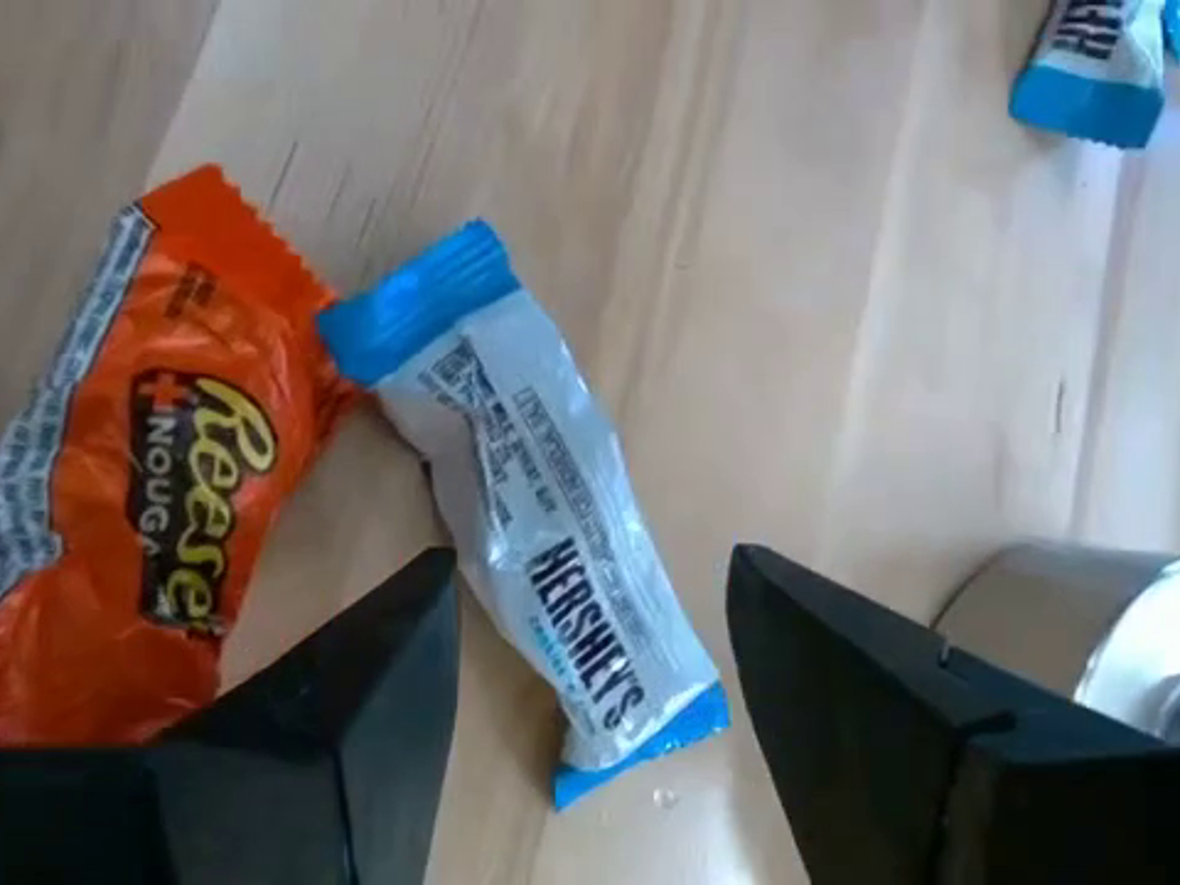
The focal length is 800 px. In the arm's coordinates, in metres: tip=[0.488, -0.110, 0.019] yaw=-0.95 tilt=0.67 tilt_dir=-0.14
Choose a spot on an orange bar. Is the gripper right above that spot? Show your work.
Orange bar: at (136, 542)
Spot straight below the gripper: (573, 573)
Gap right in the image ≈ -0.060 m
Gap up in the image ≈ 0.004 m
Image right, in the arm's axes = (cos(yaw), sin(yaw)) = (cos(-0.95), sin(-0.95)) = (0.582, -0.813)
Image up, in the arm's axes = (-sin(yaw), cos(yaw)) = (0.813, 0.582)
Move = gap right × image right + gap up × image up = -0.060 × (0.582, -0.813) + 0.004 × (0.813, 0.582) = (-0.032, 0.051) m
Target = tip + move = (0.488, -0.110) + (-0.032, 0.051) = (0.456, -0.059) m
Distance to move = √((-0.032)² + 0.051²) = 0.060 m
Lined up (within 0.02 m)? 0.060 ≥ 0.02, so no
